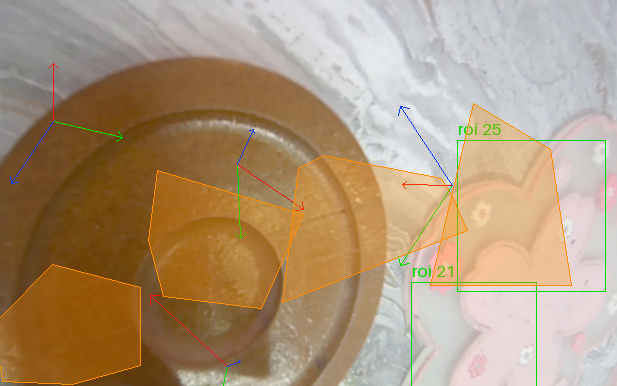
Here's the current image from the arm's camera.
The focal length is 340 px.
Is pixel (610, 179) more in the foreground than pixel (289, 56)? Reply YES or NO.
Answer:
NO.
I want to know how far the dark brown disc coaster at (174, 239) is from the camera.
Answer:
7.9 cm.
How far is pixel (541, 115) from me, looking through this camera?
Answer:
15.1 cm.
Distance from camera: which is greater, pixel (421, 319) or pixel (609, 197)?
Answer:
Pixel (609, 197).
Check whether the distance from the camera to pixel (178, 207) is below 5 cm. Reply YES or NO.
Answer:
NO.
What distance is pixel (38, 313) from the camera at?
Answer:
6.5 cm.
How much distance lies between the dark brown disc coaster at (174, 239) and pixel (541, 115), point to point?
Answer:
14.2 cm.
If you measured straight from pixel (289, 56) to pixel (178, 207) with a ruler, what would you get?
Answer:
4.8 cm.
